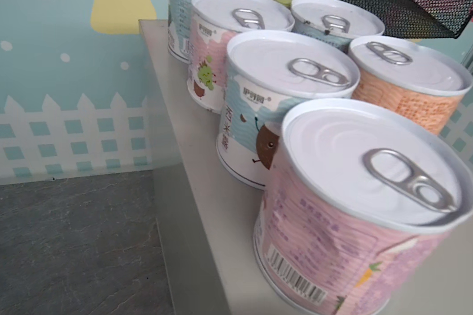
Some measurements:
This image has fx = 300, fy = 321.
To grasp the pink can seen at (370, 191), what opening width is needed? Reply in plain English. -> It measures about 0.066 m.
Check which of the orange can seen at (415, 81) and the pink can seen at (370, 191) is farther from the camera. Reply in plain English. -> The more distant is the orange can.
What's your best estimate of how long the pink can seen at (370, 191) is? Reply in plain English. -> Best guess, 0.096 m.
